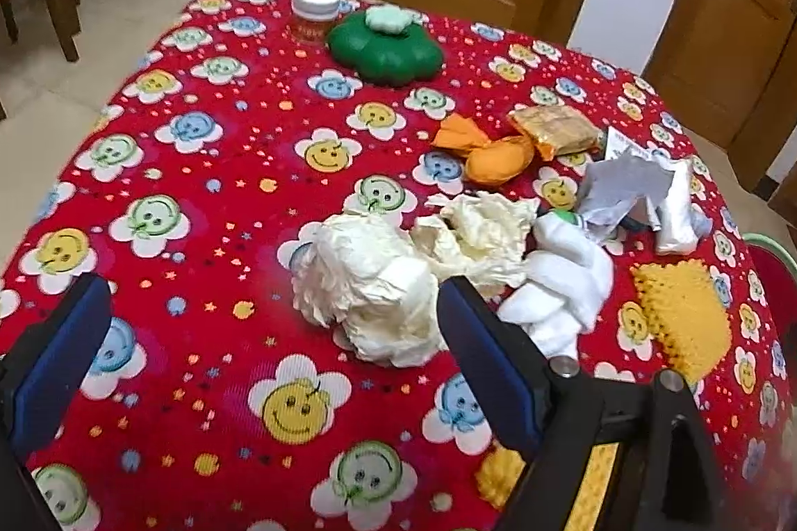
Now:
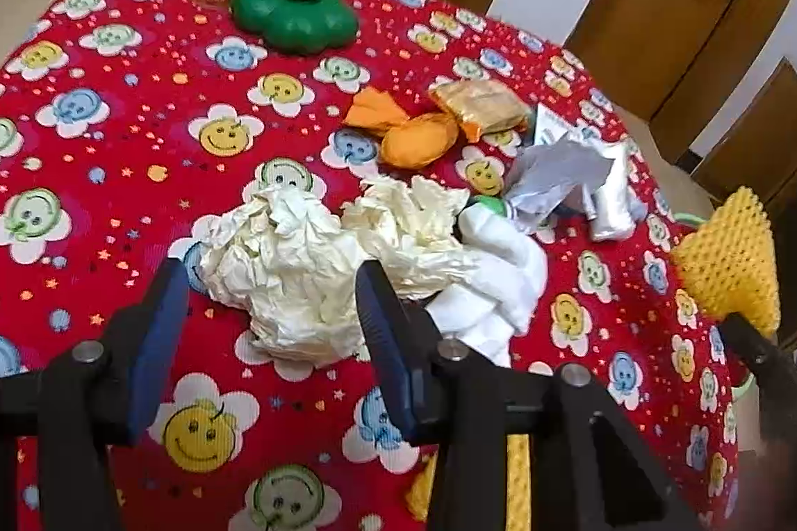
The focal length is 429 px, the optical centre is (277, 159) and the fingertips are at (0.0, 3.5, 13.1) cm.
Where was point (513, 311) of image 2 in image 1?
[580, 308]
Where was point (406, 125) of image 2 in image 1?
[488, 147]
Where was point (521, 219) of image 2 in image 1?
[591, 231]
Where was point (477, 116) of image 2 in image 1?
[550, 137]
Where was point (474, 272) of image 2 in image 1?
[546, 272]
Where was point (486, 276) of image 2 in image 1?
[556, 275]
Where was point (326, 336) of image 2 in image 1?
[410, 328]
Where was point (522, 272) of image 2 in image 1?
[588, 272]
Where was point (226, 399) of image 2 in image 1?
[322, 378]
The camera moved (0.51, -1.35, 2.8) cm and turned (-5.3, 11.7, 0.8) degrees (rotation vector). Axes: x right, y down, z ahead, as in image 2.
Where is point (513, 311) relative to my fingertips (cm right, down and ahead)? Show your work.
Same point in image 1: (580, 308)
Lens distortion: too large to triangulate
Depth ≈ 15.5 cm
Right of the camera ≈ 10.1 cm
Down from the camera ≈ 6.5 cm
From the fingertips = (right, down, depth) - fingertips = (10.1, 6.5, 15.5) - (0.0, 3.5, 13.1) = (10.1, 3.0, 2.4) cm
Would closing now pinch that exact spot? no
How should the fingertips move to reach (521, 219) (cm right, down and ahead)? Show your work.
Same point in image 1: (591, 231)
Lens distortion: too large to triangulate
Depth ≈ 21.3 cm
Right of the camera ≈ 13.8 cm
Down from the camera ≈ 3.4 cm
From the fingertips = (right, down, depth) - fingertips = (13.8, 3.4, 21.3) - (0.0, 3.5, 13.1) = (13.8, -0.1, 8.2) cm
Would closing now pinch that exact spot? no
